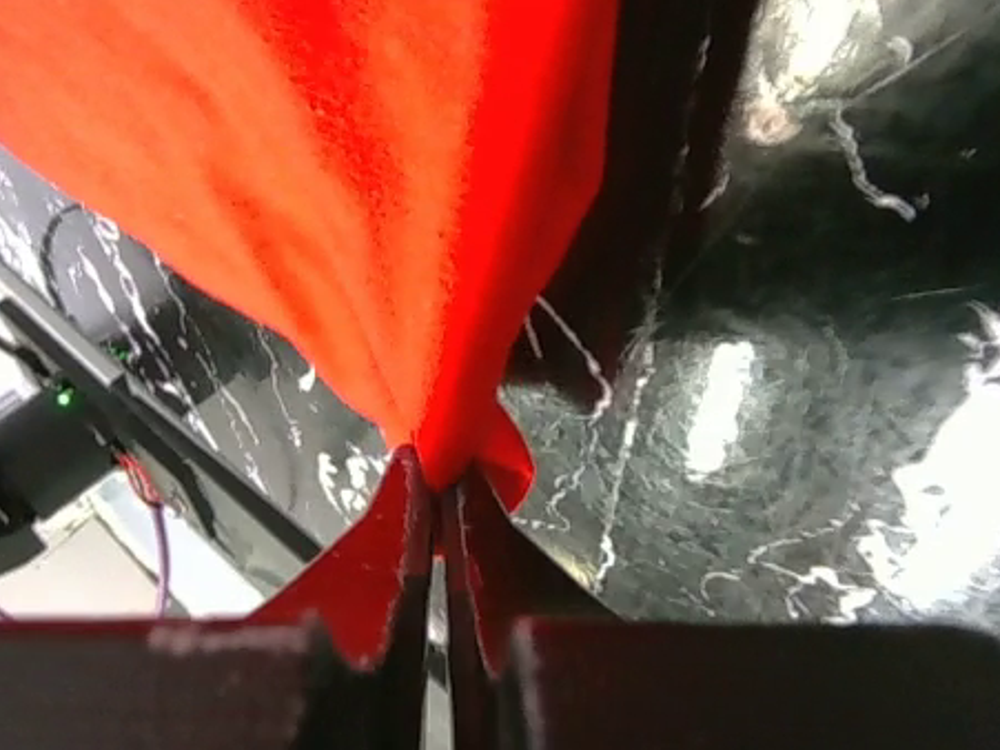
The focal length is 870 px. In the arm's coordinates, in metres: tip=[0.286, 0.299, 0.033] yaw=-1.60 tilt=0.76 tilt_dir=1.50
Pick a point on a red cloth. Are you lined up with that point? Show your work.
Red cloth: at (298, 41)
Going straight down, the gripper lands at: (532, 381)
Gap right in the image: about -0.037 m
Gap up in the image: about 0.060 m
Image right, in the arm's axes = (cos(yaw), sin(yaw)) = (cos(-1.60), sin(-1.60)) = (-0.029, -1.000)
Image up, in the arm's axes = (-sin(yaw), cos(yaw)) = (1.000, -0.029)
Move = gap right * image right + gap up * image up = -0.037 * (-0.029, -1.000) + 0.060 * (1.000, -0.029) = (0.061, 0.035) m
Goal = tip + move = (0.286, 0.299) + (0.061, 0.035) = (0.347, 0.334) m
Distance to move = sqrt(0.061^2 + 0.035^2) = 0.070 m
Lined up (within 0.02 m)? 0.070 >= 0.02, so no
